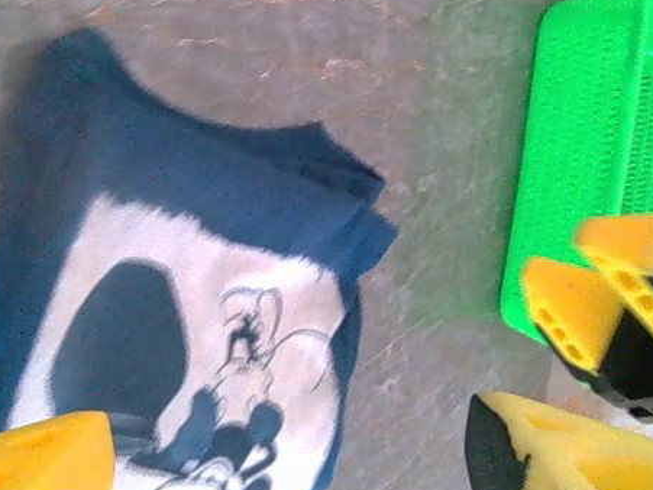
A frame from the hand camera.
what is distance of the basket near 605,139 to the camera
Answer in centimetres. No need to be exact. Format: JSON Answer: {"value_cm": 47}
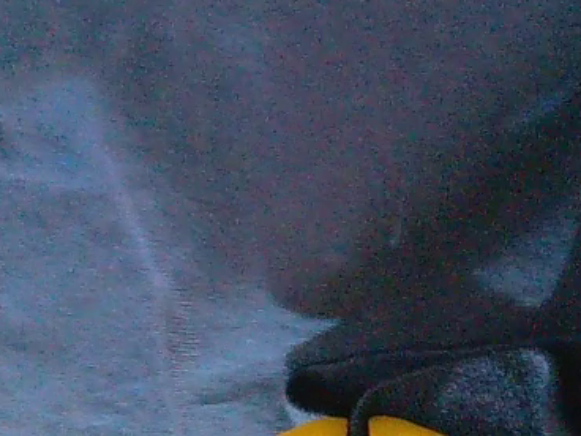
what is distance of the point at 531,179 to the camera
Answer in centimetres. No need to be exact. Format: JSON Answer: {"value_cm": 7}
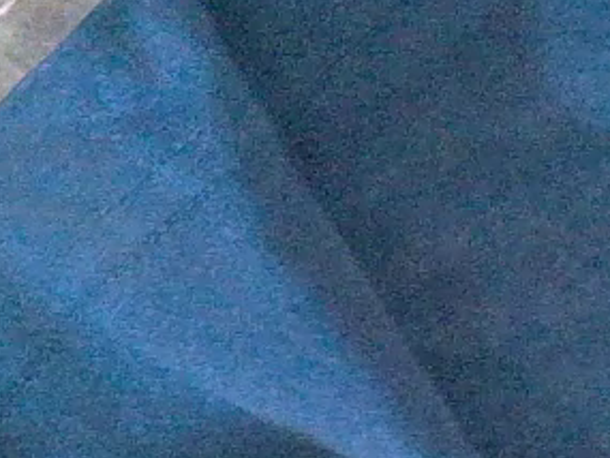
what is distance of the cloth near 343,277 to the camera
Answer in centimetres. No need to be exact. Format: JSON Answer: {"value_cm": 14}
